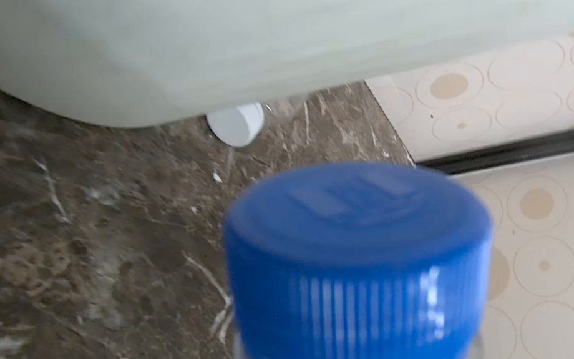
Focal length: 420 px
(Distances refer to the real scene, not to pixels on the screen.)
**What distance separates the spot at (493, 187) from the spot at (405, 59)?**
~71.9 centimeters

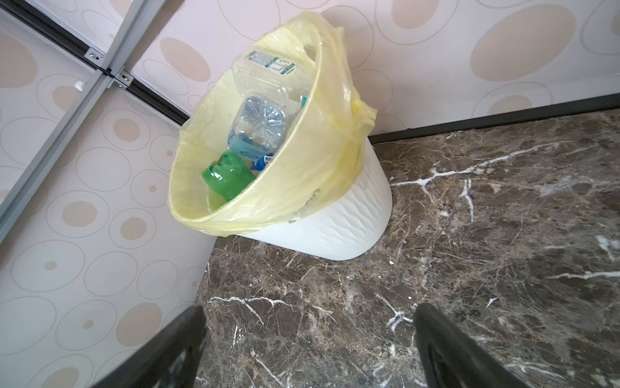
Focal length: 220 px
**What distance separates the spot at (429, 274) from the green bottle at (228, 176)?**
~33.8 centimeters

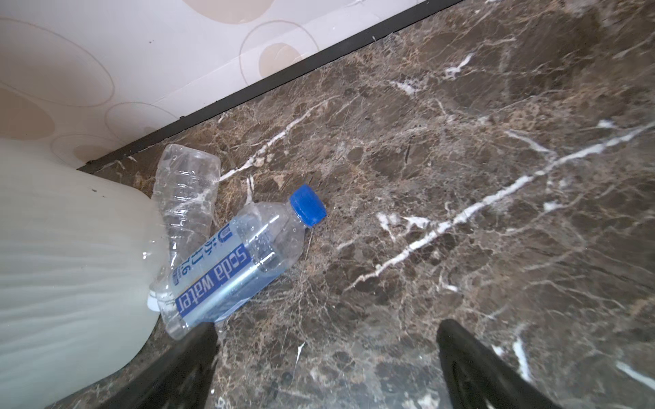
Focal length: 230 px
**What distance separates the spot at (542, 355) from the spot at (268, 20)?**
~37.0 centimeters

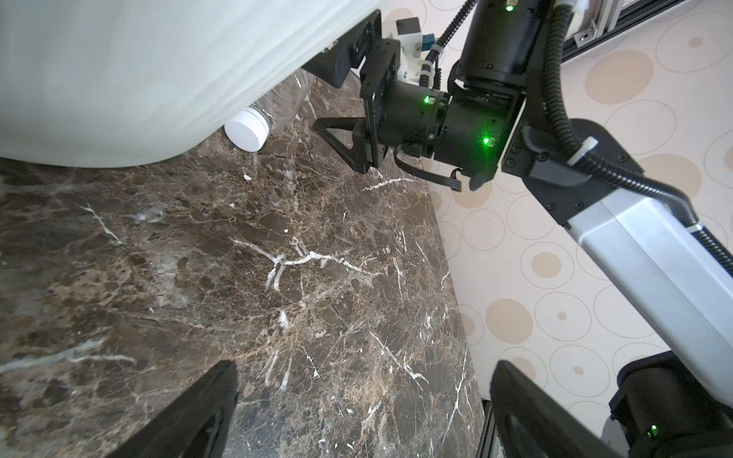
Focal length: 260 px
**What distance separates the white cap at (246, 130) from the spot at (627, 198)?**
~28.8 centimeters

